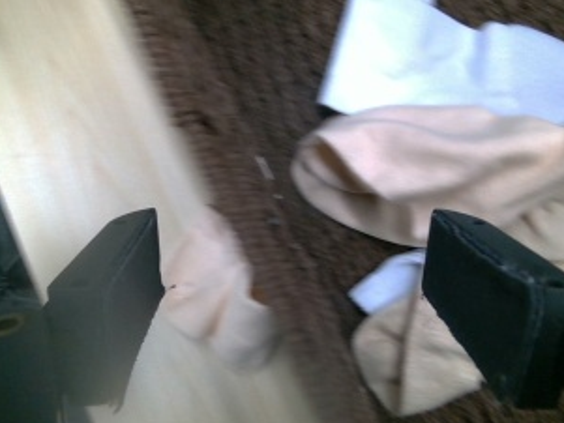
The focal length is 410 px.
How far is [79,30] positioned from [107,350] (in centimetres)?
27.3

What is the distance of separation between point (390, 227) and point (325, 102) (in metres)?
0.081

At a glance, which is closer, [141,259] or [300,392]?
[141,259]

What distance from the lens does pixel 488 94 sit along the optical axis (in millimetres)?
232

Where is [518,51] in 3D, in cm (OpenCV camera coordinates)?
(12.7, -8.7, 22.6)

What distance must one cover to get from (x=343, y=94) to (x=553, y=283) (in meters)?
0.187

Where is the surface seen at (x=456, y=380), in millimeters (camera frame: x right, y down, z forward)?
(88, 86, 212)

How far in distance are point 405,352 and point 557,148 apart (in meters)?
0.119

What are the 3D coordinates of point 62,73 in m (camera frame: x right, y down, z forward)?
(-0.151, -0.095, 0.269)

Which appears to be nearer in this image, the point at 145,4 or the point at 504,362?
the point at 504,362

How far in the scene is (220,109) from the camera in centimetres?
18.5

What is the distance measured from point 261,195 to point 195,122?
60mm

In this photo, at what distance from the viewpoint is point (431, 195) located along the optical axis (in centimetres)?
20.3

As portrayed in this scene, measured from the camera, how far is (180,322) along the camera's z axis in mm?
255

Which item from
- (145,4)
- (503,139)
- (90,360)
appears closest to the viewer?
(90,360)

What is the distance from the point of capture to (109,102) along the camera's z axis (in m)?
0.265

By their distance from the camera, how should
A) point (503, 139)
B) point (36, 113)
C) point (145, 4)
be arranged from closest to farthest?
point (145, 4), point (503, 139), point (36, 113)

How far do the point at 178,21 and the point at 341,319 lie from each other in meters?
0.183

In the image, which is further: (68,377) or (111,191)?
(111,191)

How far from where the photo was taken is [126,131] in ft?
0.864

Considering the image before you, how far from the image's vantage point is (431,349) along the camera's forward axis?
8.34 inches

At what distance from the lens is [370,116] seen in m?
0.218

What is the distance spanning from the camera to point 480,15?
0.247 m
